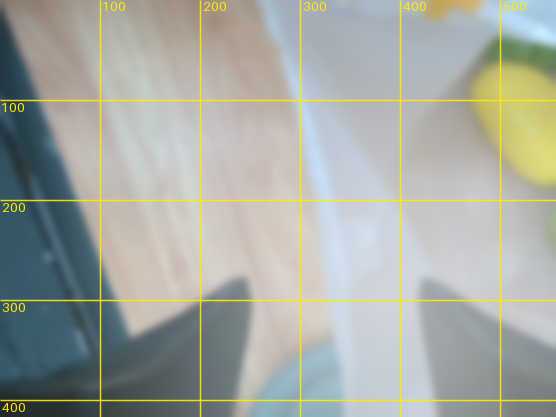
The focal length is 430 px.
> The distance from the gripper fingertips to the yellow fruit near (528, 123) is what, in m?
About 0.264 m.
